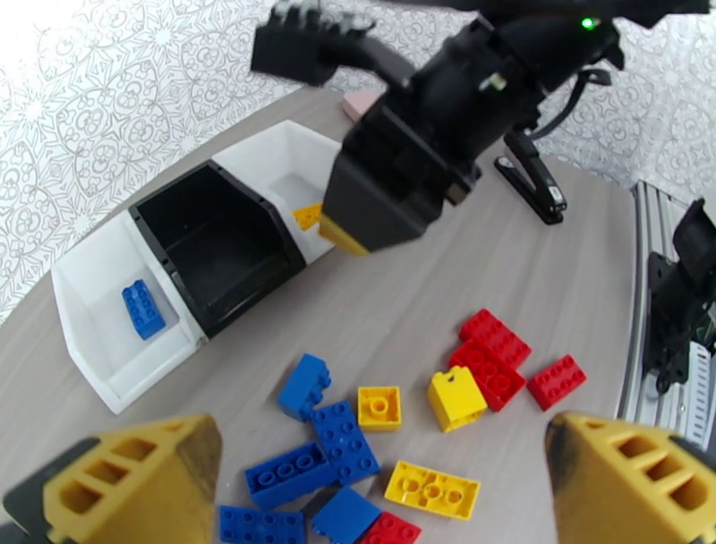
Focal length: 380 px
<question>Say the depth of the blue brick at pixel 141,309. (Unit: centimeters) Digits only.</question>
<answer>32.3</answer>
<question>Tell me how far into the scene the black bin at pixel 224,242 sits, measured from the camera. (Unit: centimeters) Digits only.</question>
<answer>41.3</answer>
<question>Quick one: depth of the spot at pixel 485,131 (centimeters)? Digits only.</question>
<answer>16.4</answer>
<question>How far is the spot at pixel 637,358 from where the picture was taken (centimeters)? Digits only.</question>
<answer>31.0</answer>
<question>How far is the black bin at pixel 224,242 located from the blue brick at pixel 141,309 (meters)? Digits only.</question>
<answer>0.131</answer>
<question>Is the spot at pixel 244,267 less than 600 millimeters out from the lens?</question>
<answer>Yes.</answer>
